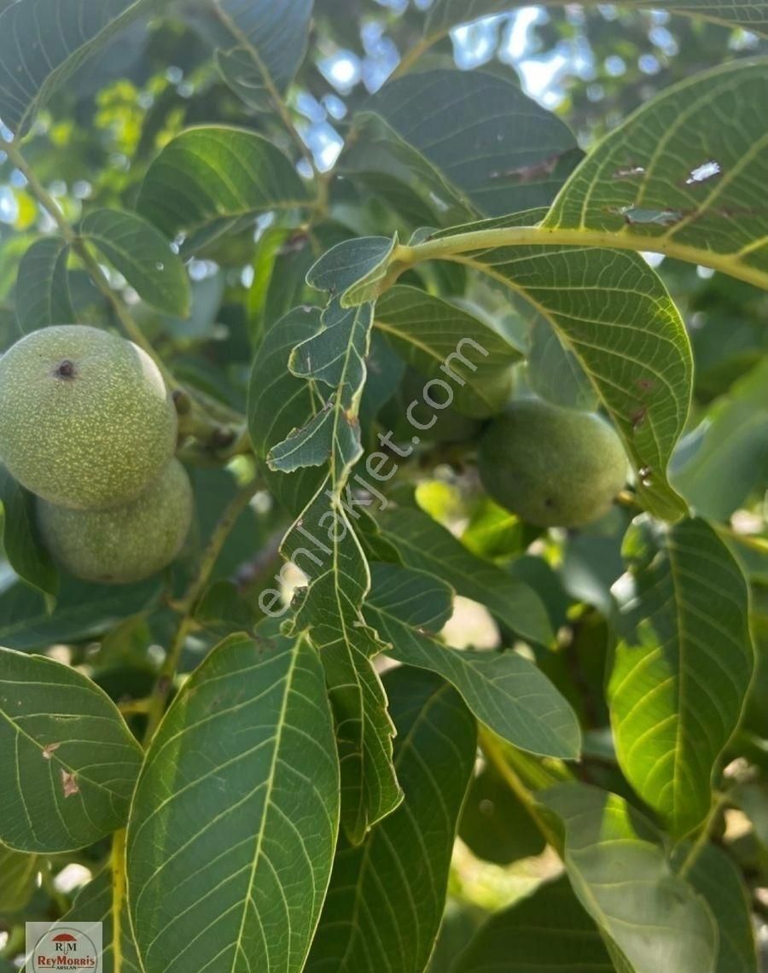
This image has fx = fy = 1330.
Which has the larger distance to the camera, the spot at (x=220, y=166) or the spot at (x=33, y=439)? the spot at (x=220, y=166)
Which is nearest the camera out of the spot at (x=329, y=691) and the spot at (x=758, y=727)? Pretty sure it's the spot at (x=329, y=691).
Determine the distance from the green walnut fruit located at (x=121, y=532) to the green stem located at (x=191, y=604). Around 32 mm.
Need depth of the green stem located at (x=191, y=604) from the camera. I'd say 395 mm.
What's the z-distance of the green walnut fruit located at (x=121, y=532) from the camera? Its depth is about 380 mm.
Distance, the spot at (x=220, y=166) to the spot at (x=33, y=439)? About 114 mm, straight-line.
